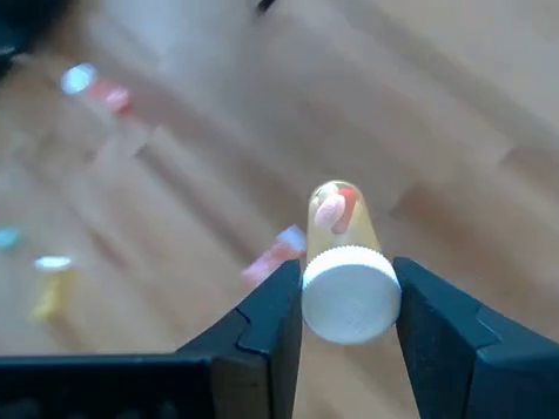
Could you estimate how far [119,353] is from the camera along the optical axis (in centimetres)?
40.7

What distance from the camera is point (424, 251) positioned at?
326 mm

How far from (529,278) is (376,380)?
157mm

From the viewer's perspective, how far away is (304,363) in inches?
13.71

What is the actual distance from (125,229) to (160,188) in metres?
0.06

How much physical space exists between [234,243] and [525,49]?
321 mm

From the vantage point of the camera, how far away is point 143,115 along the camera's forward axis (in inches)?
16.82

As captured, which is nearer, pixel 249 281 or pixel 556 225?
pixel 556 225

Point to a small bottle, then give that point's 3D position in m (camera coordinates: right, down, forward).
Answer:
[341,262], at (0.014, 0.012, 0.087)

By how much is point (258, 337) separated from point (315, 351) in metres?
0.30

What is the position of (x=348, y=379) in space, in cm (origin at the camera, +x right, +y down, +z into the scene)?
(6.2, 15.3, 33.5)

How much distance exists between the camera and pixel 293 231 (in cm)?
36.2

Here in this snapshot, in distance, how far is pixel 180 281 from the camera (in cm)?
39.4

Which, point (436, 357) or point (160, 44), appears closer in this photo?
point (436, 357)

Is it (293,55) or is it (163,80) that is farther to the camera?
(163,80)

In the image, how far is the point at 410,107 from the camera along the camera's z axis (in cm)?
34.1

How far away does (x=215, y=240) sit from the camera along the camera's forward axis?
38.7 cm

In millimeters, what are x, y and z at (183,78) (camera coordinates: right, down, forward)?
(-101, -141, 417)
